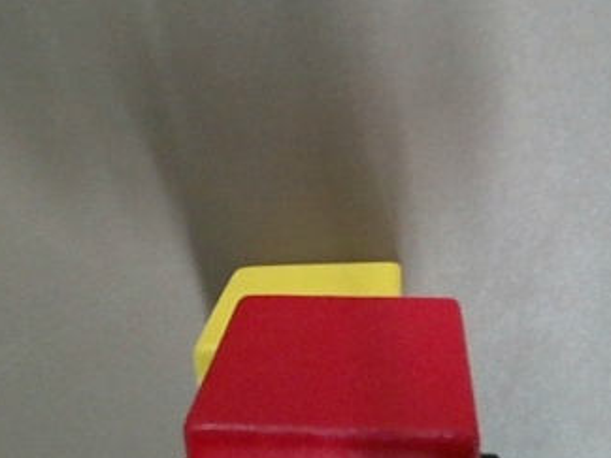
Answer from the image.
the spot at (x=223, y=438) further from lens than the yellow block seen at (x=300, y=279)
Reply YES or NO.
NO
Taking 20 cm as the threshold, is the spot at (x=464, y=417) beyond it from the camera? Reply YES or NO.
NO
